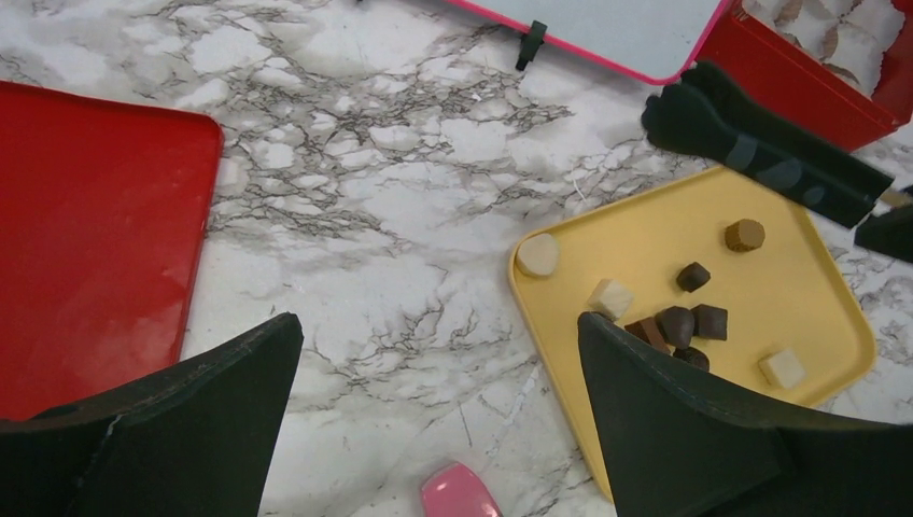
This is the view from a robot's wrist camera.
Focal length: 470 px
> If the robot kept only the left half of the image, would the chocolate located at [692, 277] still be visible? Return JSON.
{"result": "no"}
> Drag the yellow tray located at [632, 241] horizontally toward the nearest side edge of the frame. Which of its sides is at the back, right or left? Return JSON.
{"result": "left"}
